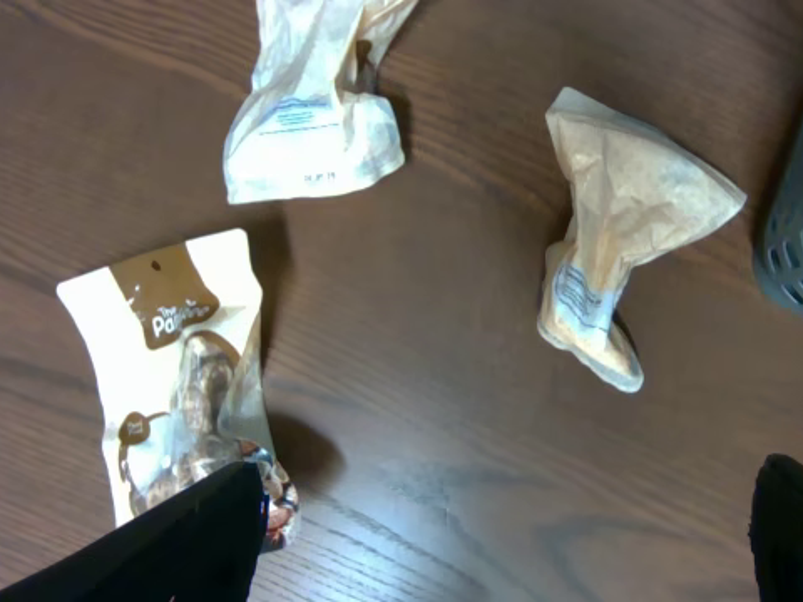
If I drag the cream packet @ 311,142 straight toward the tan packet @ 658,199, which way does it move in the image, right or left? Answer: right
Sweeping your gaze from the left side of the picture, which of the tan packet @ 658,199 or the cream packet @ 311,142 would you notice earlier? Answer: the cream packet
